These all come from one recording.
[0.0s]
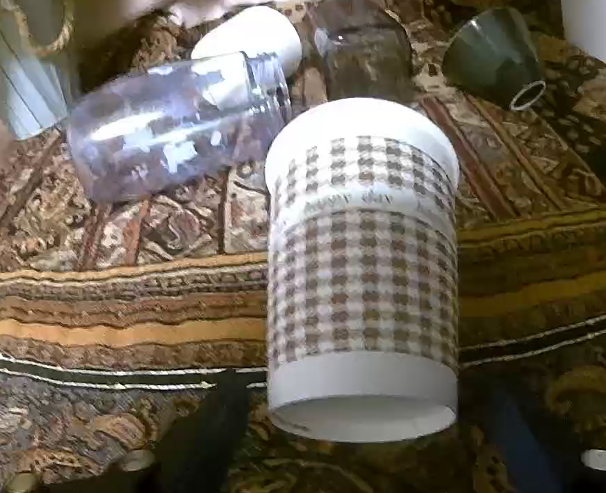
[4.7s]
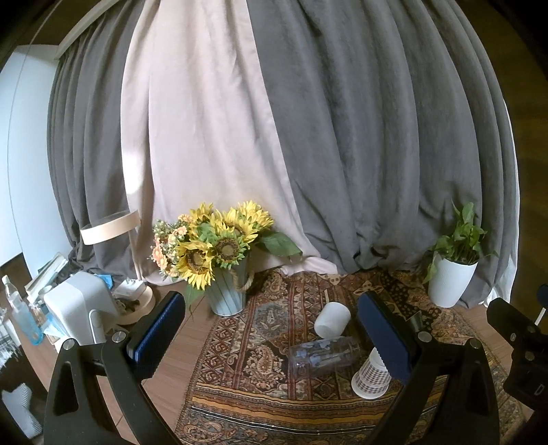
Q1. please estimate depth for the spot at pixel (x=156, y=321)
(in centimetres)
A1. 7.7 cm

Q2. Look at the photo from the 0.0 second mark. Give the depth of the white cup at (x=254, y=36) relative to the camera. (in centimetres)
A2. 28.5 cm

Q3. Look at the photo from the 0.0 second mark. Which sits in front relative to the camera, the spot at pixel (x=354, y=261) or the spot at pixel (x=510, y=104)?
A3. the spot at pixel (x=354, y=261)

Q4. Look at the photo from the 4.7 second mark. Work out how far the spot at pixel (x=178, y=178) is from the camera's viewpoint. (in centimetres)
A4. 51.9 cm

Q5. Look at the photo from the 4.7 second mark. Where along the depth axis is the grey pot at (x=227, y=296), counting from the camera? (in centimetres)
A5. 48.0 cm

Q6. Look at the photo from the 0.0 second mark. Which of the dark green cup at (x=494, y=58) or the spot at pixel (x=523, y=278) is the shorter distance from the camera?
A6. the spot at pixel (x=523, y=278)

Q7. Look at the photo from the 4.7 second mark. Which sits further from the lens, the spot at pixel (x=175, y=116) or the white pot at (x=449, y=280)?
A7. the spot at pixel (x=175, y=116)

